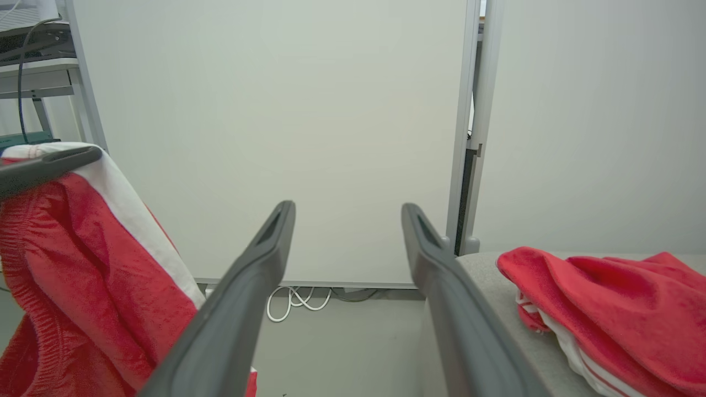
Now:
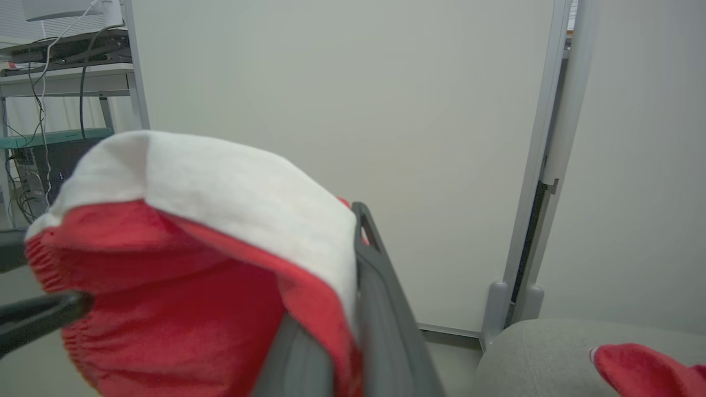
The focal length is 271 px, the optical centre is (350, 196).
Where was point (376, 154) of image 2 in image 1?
[328, 133]
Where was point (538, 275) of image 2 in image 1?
[474, 228]
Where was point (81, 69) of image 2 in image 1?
[18, 66]
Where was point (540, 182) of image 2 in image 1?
[468, 149]
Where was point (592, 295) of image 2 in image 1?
[518, 241]
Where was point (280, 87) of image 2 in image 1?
[232, 74]
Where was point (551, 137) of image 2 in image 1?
[474, 109]
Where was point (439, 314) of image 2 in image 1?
[397, 273]
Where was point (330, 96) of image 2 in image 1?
[281, 81]
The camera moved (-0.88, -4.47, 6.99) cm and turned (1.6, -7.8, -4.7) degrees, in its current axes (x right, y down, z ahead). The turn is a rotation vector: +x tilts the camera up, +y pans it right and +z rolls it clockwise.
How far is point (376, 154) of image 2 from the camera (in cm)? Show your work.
Match in image 1: (328, 133)
Lens distortion: small
Corrected for the turn = (328, 133) rotated by (-1.6, 7.8, 4.7) degrees = (370, 141)
Disparity in y = 141 - 154 = -13 px
Pixels from centre = 141 - 196 = -55 px
Depth = (focal length * move down - pixels from centre * move ahead) / disparity = (271 * (-4.47) - (-55) * 6.99) / (-13) = (-1211.37 - (-384.45)) / (-13) = -826.92 / (-13) = 63.6 cm
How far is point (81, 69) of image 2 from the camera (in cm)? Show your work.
Match in image 1: (18, 66)
Lens distortion: too large to triangulate
Depth ≈ 79.8 cm
